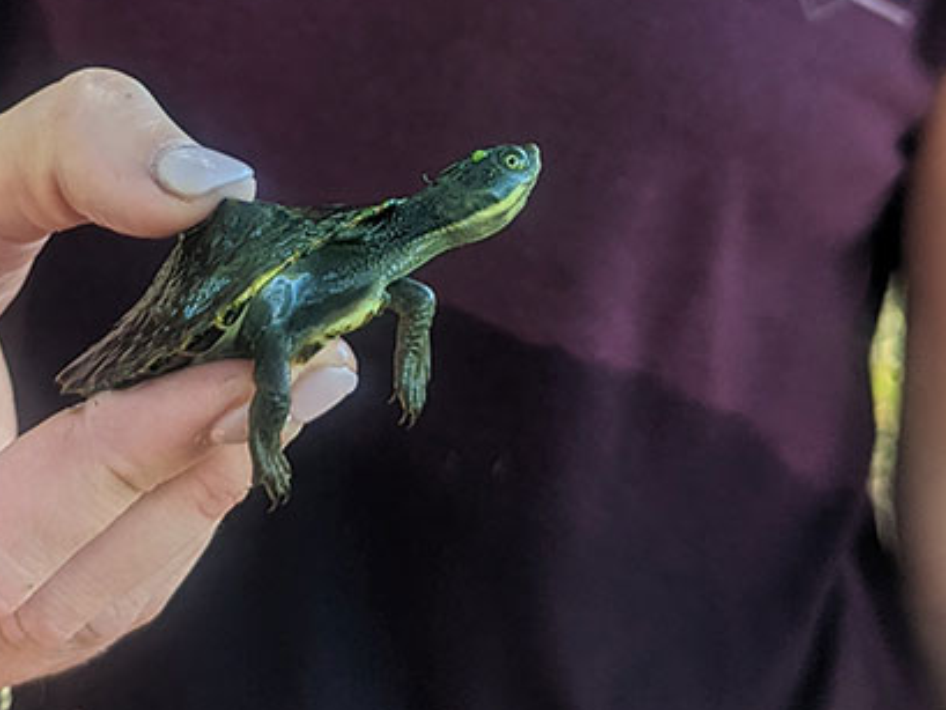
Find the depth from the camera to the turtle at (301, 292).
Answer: The depth is 34 centimeters.
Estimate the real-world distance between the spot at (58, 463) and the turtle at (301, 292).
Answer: My estimate is 5 centimeters.
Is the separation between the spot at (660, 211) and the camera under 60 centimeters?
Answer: Yes
